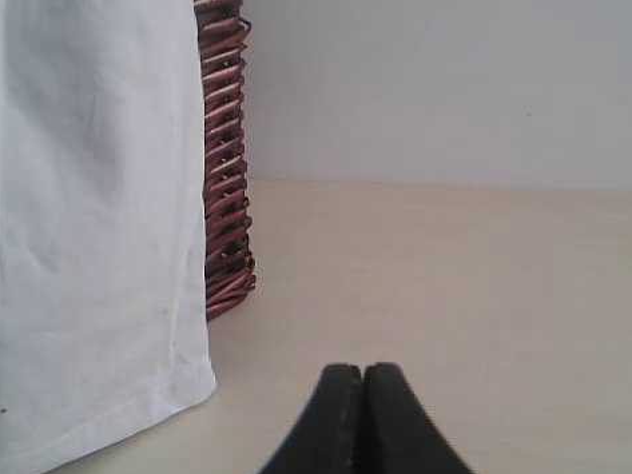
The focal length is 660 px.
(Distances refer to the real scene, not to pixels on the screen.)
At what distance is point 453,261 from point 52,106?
35.1cm

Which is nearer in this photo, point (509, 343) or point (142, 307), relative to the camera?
point (142, 307)

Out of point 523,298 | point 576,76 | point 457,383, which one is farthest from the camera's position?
point 576,76

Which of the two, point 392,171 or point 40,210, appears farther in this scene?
point 392,171

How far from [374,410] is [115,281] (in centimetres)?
26.8

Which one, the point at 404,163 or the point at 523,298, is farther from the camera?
the point at 404,163

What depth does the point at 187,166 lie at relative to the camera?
35.2 cm

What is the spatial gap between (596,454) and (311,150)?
430mm

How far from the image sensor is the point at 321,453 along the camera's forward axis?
0.085 m

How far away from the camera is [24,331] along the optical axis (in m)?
0.316

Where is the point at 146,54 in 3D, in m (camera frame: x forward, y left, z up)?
(0.311, 0.078, 0.085)

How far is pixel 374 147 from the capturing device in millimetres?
687

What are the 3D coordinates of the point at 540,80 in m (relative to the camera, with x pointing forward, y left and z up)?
(0.624, -0.217, 0.151)

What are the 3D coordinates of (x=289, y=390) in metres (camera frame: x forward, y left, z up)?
(0.415, 0.016, -0.096)

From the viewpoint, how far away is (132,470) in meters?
0.363

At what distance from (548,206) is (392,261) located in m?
0.198

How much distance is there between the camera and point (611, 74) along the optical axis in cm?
61.1

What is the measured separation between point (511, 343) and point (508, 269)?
0.102 metres

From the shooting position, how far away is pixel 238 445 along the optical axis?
0.376 m

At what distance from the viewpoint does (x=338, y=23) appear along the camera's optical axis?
2.066 ft

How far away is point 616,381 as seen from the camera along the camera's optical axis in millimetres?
417

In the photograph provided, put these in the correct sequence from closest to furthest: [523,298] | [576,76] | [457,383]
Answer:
[457,383] → [523,298] → [576,76]

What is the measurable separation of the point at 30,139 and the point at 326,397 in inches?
9.58
